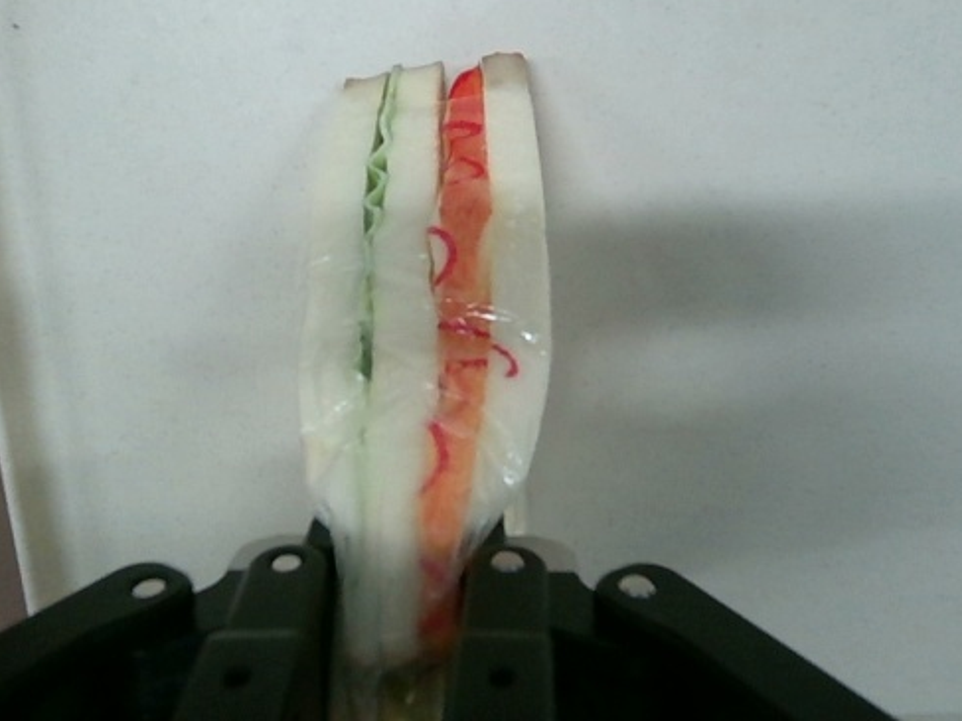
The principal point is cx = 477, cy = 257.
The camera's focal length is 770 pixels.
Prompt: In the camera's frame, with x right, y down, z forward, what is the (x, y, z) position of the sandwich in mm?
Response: (-9, 16, 141)

